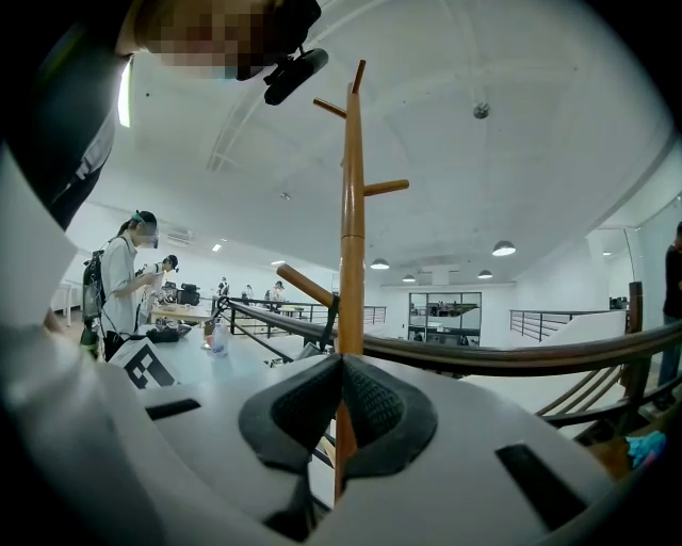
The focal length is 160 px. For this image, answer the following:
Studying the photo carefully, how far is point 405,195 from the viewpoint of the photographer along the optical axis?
124.43 inches

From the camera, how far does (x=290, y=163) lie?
2.58 metres

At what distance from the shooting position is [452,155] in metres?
1.98

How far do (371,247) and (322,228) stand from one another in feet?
6.32

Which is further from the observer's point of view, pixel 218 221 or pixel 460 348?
pixel 218 221

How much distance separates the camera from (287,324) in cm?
85.8

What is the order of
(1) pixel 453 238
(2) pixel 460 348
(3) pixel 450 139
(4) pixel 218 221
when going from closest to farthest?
(2) pixel 460 348 → (3) pixel 450 139 → (4) pixel 218 221 → (1) pixel 453 238

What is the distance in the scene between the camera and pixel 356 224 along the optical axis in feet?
0.67

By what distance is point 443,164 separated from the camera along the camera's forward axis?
2.21 metres

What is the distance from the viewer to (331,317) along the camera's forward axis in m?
0.18

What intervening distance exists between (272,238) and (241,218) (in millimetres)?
1057

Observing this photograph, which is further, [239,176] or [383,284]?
[383,284]

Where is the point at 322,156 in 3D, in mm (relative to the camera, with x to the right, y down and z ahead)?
(-336, -2038, 2417)

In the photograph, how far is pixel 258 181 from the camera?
2.97m

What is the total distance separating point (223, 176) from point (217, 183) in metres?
0.25

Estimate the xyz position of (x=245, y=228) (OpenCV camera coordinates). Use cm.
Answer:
(-257.6, -121.3, 386.7)

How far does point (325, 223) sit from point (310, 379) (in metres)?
4.62

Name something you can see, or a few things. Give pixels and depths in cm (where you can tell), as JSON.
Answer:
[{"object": "pole", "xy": [352, 214], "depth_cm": 20.6}, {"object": "person", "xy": [123, 278]}]
